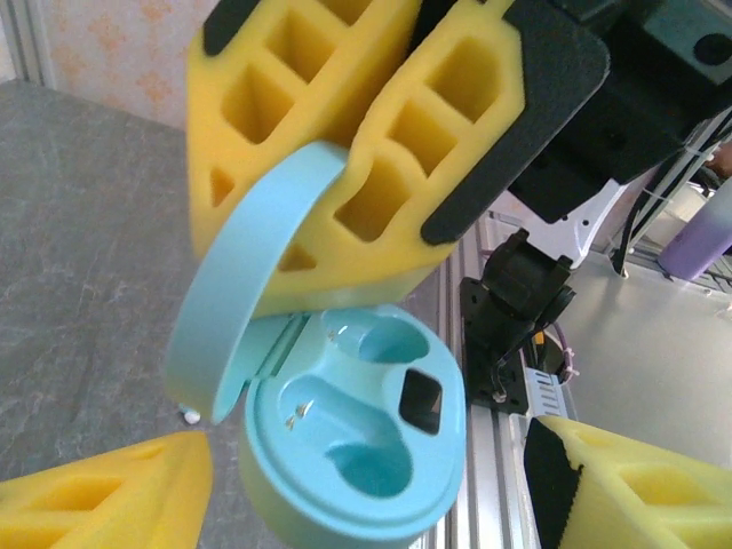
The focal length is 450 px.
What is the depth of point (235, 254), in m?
0.059
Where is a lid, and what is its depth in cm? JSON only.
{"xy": [207, 371], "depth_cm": 6.0}
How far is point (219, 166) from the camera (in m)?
0.074
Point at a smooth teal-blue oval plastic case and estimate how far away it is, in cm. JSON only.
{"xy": [324, 382], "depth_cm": 8.3}
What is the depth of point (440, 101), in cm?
7.0
